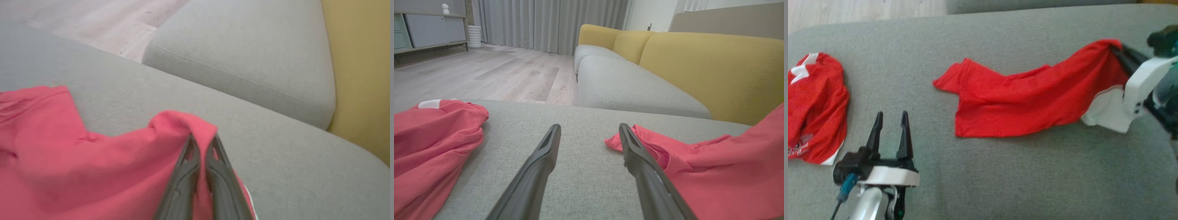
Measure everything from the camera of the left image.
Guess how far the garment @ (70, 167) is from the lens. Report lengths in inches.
7.7 in

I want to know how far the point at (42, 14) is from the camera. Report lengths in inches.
44.8 in

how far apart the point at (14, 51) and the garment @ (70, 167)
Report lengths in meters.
0.336 m

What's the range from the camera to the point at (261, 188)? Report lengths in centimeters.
25.9 cm

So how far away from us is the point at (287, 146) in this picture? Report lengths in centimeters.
32.2 cm

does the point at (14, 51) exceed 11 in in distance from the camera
yes

